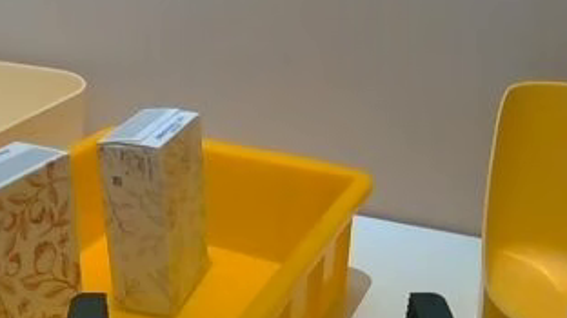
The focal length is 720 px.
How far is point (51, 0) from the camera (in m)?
0.563
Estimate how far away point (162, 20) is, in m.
0.532
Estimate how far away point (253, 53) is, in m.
0.514
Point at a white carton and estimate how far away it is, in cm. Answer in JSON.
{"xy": [149, 157], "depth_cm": 35.1}
